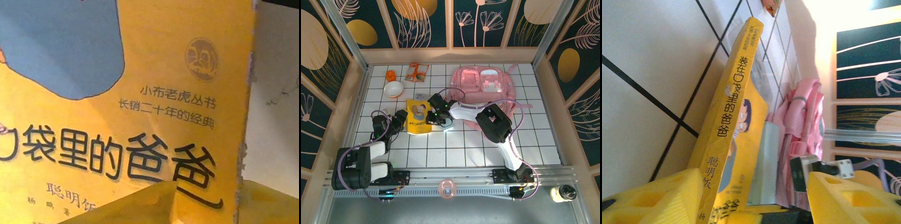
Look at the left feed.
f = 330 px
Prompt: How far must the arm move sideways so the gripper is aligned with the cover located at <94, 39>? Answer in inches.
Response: left by 1.1

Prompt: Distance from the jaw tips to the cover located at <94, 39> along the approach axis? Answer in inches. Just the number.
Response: 0.6

